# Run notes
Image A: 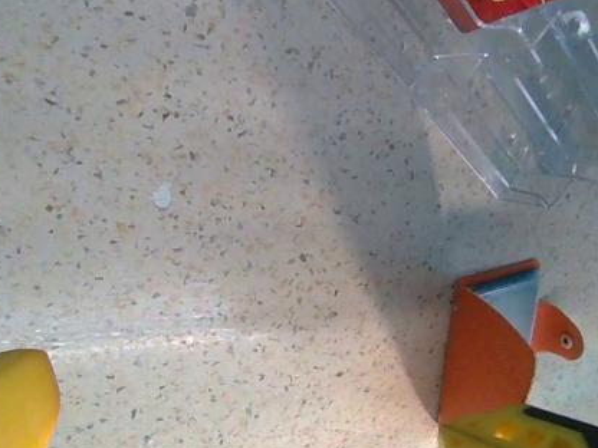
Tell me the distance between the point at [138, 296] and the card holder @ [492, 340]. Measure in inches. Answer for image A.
~7.1 inches
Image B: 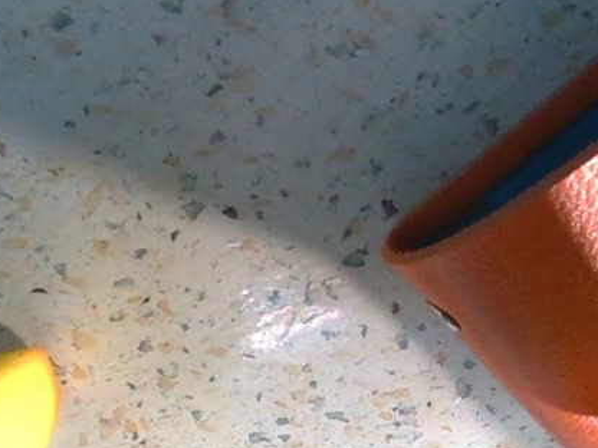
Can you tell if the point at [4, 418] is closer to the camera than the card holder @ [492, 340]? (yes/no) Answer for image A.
Yes
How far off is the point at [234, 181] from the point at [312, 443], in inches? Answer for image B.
~2.1 inches
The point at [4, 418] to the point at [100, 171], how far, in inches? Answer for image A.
~5.2 inches
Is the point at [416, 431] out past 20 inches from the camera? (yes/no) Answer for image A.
No
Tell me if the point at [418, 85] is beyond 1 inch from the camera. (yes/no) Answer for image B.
Yes
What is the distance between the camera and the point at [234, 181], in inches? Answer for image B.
~3.3 inches
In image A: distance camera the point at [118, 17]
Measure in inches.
~7.5 inches
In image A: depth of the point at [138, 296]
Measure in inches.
~9.0 inches
